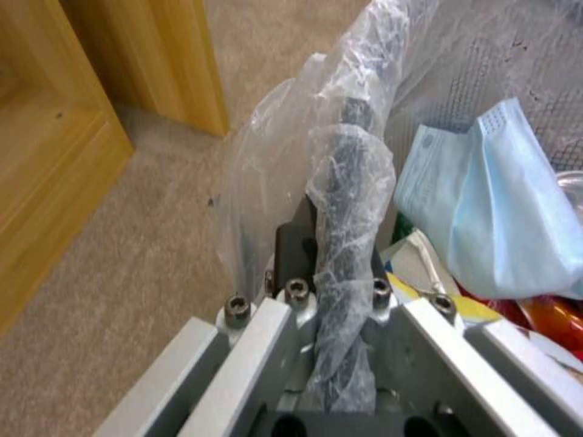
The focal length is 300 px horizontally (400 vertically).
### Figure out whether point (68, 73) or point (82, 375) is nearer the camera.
point (82, 375)

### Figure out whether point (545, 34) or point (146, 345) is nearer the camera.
point (545, 34)

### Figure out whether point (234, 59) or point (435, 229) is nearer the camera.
point (435, 229)

